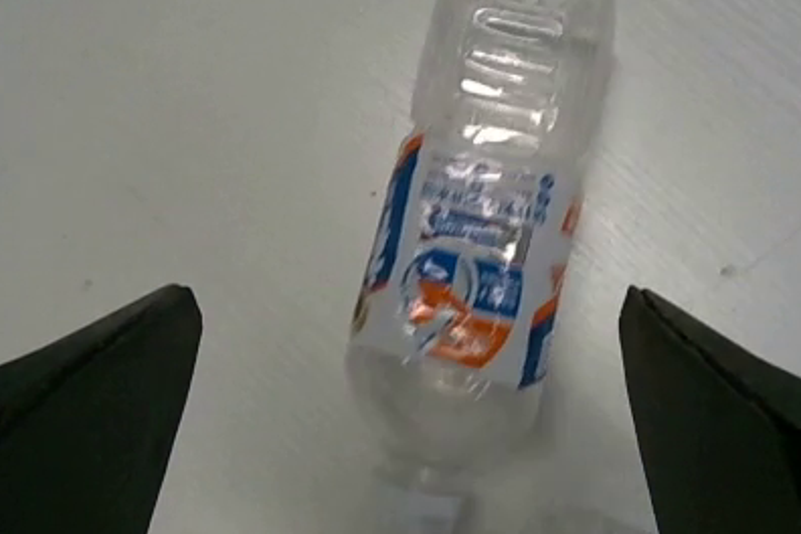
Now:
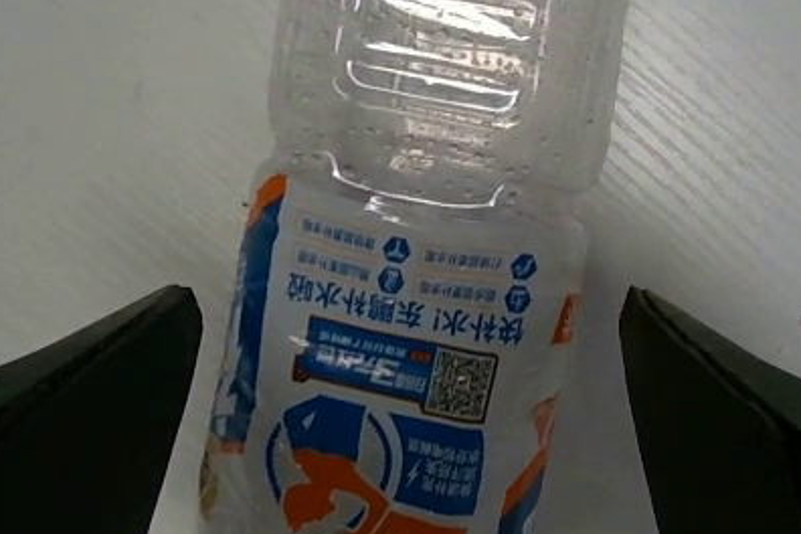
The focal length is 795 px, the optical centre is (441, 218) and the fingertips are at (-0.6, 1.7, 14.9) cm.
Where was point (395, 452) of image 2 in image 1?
[474, 279]
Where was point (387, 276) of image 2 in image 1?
[475, 183]
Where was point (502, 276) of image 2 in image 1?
[536, 185]
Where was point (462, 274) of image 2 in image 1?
[514, 183]
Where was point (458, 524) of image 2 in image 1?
[507, 323]
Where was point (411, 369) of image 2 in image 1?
[485, 234]
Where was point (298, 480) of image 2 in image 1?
[419, 297]
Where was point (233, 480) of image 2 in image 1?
[378, 306]
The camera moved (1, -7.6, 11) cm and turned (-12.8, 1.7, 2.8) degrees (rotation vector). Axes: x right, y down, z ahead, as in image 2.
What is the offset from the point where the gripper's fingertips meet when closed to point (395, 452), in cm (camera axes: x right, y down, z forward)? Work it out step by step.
Match in image 1: (474, 279)
Lens distortion: small
Corrected for the turn = (474, 279) rotated by (12.8, -1.7, -2.8) degrees = (449, 99)
Disparity in y = 99 - 452 = -353 px
Pixels from centre = 99 - 218 = -119 px
Depth = (focal length * move down - pixels from centre * move ahead) / disparity = (795 * (-7.6) - (-119) * 11) / (-353) = (-6042 - (-1309)) / (-353) = -4733 / (-353) = 13.4 cm
Right of the camera = (x - centre x) * depth / focal length = (395 - 441) * 13.4 / 795 = -0.8 cm
Down from the camera = (y - centre y) * depth / focal length = (452 - 218) * 13.4 / 795 = 3.9 cm
From the fingertips = (right, down, depth) - fingertips = (-0.8, 3.9, 13.4) - (-0.6, 1.7, 14.9) = (-0.2, 2.2, -1.5) cm
Would closing now pinch that exact spot? maybe
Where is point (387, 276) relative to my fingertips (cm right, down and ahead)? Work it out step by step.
Match in image 1: (475, 183)
Lens distortion: small
Corrected for the turn = (475, 183) rotated by (12.8, -1.7, -2.8) degrees = (446, -1)
Disparity in y = -1 - 276 = -277 px
Pixels from centre = -1 - 218 = -219 px
Depth = (focal length * move down - pixels from centre * move ahead) / disparity = (795 * (-7.6) - (-219) * 11) / (-277) = (-6042 - (-2409)) / (-277) = -3633 / (-277) = 13.1 cm
Right of the camera = (x - centre x) * depth / focal length = (387 - 441) * 13.1 / 795 = -0.9 cm
Down from the camera = (y - centre y) * depth / focal length = (276 - 218) * 13.1 / 795 = 1.0 cm
From the fingertips = (right, down, depth) - fingertips = (-0.9, 1.0, 13.1) - (-0.6, 1.7, 14.9) = (-0.3, -0.7, -1.8) cm
Would closing now pinch that exact spot? no
